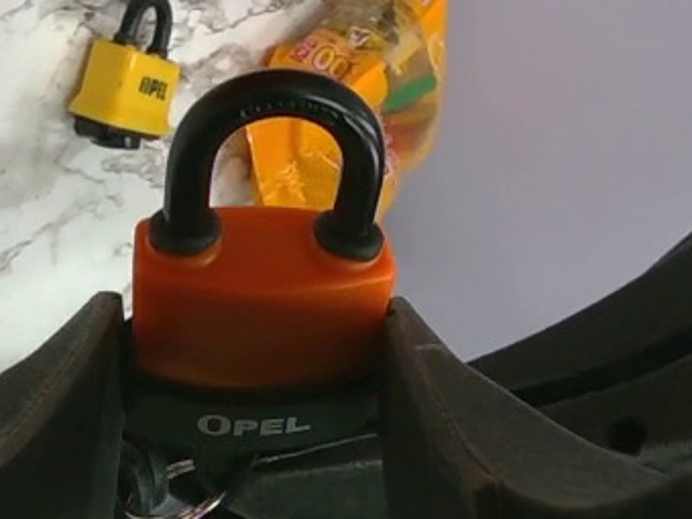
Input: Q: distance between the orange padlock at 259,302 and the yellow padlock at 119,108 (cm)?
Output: 23.1
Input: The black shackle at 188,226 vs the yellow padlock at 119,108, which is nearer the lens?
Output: black shackle
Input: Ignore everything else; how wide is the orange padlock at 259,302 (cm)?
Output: 4.1
